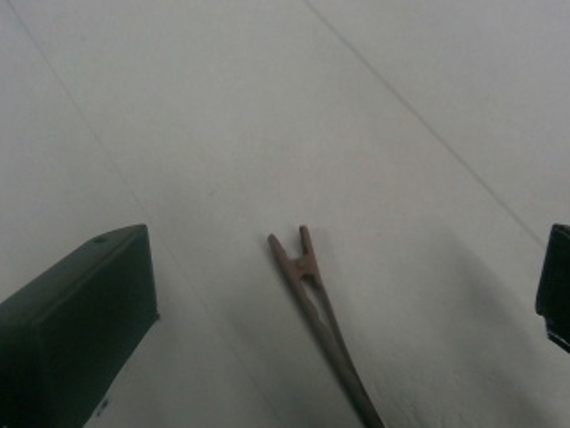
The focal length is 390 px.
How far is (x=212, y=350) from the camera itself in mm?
115

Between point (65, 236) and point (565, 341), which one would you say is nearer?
point (565, 341)

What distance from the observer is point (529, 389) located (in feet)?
0.336

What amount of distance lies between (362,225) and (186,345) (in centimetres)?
6.4

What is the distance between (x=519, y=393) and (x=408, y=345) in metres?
0.032

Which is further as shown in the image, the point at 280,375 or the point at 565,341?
the point at 280,375

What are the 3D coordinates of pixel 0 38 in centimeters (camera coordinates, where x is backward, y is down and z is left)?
(-15.6, -6.8, 11.0)

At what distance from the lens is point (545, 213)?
11.5 centimetres

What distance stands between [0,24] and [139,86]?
67mm

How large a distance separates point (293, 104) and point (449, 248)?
0.071m

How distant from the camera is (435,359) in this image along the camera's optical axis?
10.7cm

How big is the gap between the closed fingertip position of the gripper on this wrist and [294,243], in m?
0.016

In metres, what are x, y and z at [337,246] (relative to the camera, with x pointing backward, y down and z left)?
(-0.119, 0.010, -0.016)

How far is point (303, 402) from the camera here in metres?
0.108

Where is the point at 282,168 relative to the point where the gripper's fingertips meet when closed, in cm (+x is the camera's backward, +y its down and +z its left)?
(-1.7, -2.1, 1.7)

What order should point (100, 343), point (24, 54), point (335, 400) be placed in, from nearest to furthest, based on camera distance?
point (100, 343) → point (335, 400) → point (24, 54)

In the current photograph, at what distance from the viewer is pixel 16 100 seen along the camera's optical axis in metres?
0.147

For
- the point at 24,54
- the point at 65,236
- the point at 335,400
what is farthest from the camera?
the point at 24,54

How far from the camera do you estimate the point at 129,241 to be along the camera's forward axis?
8.2cm

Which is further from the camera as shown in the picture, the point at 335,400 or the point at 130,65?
the point at 130,65

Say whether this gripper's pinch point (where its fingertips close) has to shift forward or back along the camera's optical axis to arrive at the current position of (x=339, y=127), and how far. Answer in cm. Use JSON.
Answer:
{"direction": "forward", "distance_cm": 1.9}

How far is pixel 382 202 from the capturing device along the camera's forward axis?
4.78 inches

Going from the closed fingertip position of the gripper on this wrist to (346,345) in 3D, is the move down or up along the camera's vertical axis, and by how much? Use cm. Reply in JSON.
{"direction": "down", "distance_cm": 3.1}

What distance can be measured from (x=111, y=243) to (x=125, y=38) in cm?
10.3

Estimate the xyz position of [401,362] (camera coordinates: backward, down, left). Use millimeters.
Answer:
(-108, 42, -33)

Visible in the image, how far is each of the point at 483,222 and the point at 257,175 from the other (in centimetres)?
7.3

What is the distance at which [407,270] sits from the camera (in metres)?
0.115
